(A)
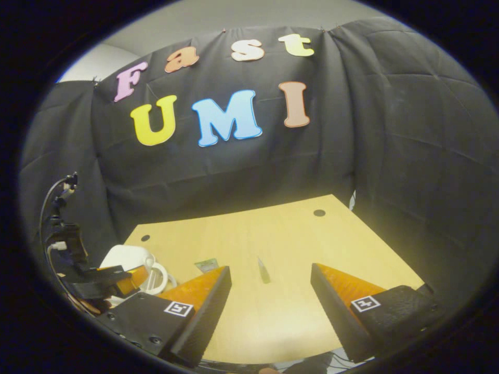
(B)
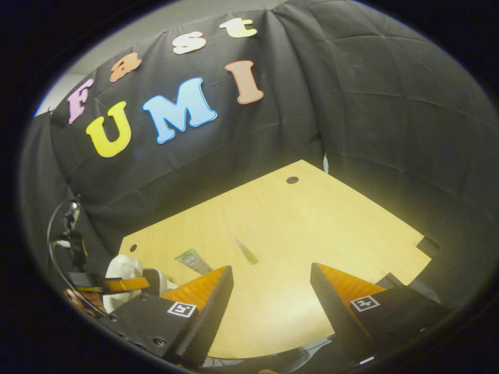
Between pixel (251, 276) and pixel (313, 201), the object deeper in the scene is pixel (313, 201).
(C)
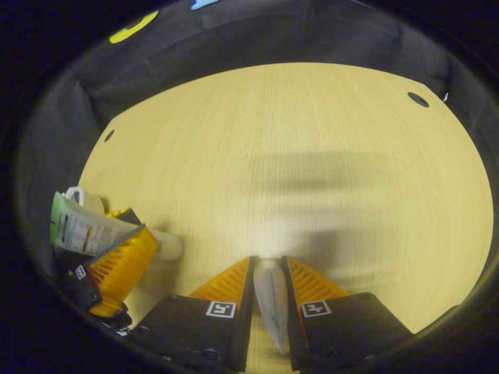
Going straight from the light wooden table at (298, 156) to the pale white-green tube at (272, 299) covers 151 mm.
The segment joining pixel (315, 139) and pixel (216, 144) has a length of 123 mm.
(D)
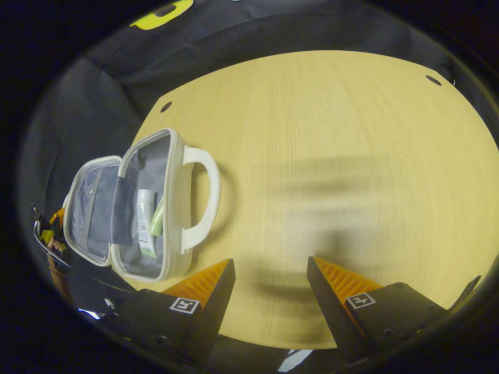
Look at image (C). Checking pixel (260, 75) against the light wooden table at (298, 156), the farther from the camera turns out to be pixel (260, 75).
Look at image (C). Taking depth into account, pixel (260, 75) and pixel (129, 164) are 327 mm apart.
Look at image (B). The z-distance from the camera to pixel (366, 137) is 596 mm.
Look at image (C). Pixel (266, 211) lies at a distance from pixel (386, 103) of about 263 mm.
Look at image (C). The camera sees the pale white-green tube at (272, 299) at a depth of 82 mm.
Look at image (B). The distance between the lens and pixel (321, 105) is 765 mm.
